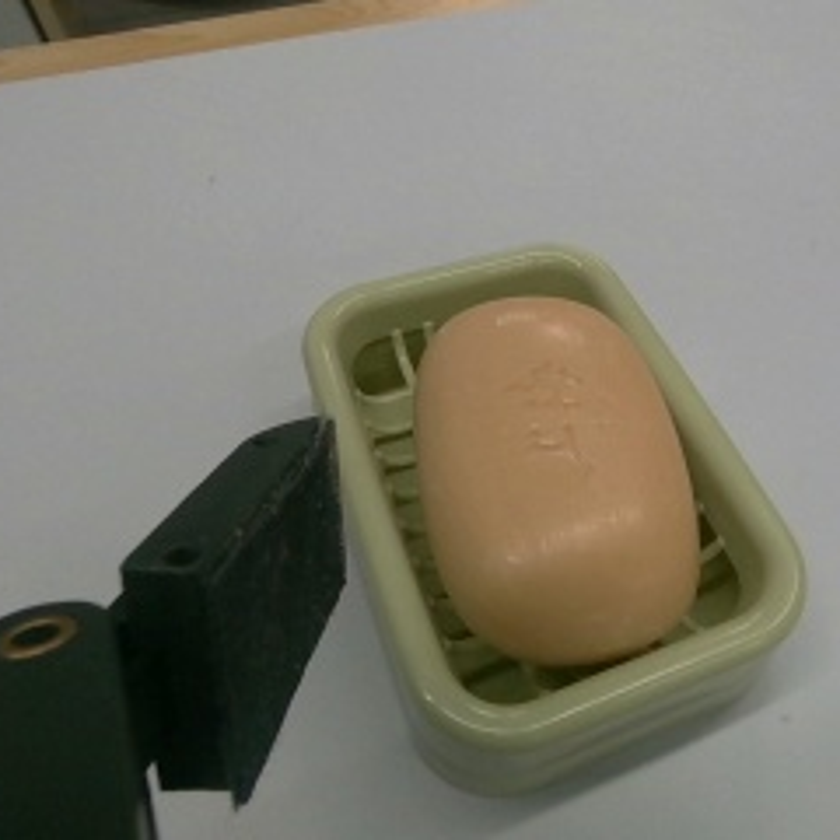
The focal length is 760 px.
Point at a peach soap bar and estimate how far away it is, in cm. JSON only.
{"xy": [554, 481], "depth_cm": 15.0}
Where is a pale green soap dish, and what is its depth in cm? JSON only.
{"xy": [512, 722], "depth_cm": 13.7}
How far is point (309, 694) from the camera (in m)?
0.168
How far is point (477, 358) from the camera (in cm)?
16.9
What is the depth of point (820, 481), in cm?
20.8
